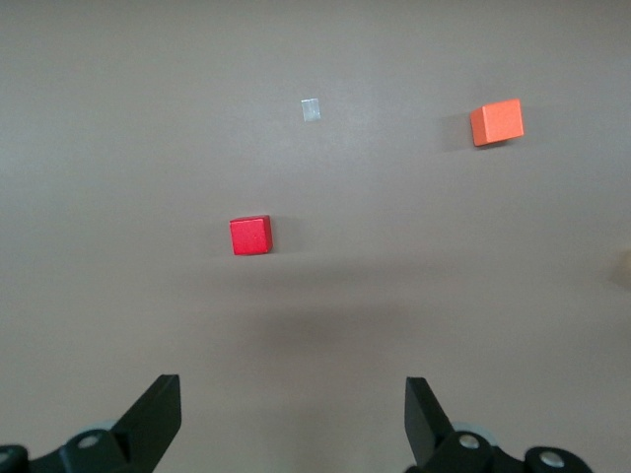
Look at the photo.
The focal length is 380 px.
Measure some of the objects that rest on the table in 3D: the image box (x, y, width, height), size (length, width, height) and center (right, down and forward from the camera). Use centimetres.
1. orange cube: [470, 99, 55, 47]; [5.8, 5.1, 4.4]; [24.7, -15.6, 52.6] cm
2. red cube: [230, 215, 43, 40]; [5.2, 5.2, 4.6]; [-9.0, -0.3, 55.9] cm

